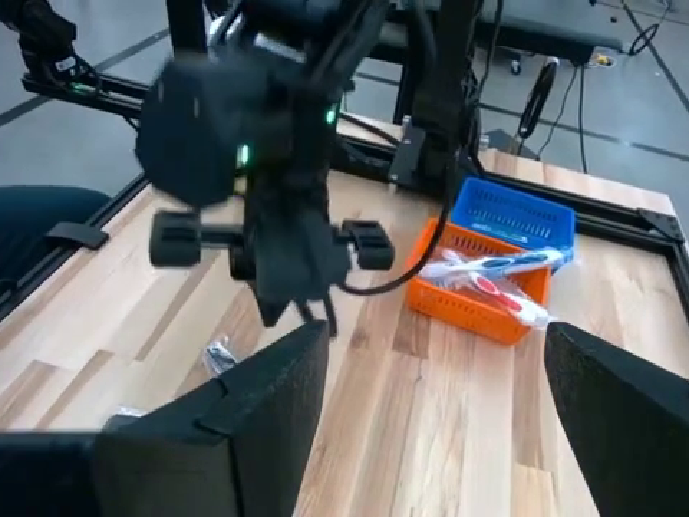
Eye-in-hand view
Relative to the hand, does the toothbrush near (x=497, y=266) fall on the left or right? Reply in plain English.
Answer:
To reach the toothbrush near (x=497, y=266), the hand has to go right.
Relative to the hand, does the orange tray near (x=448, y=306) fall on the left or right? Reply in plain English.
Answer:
To reach the orange tray near (x=448, y=306), the hand has to go right.
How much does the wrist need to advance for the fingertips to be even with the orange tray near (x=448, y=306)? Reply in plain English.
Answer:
The forward distance from the fingertips along the approach axis to the orange tray near (x=448, y=306) is 13.9 inches.
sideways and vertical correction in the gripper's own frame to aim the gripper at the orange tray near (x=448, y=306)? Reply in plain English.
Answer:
The sideways and vertical offset from the gripper's axis to the orange tray near (x=448, y=306) is 1.8 inches right and 6.5 inches down.
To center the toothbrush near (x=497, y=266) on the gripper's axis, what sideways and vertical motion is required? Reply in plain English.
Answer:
Aligning the claw with the toothbrush near (x=497, y=266) in the tool frame takes 4.0 inches right and 5.1 inches down.
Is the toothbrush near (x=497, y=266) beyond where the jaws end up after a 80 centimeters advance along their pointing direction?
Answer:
No.
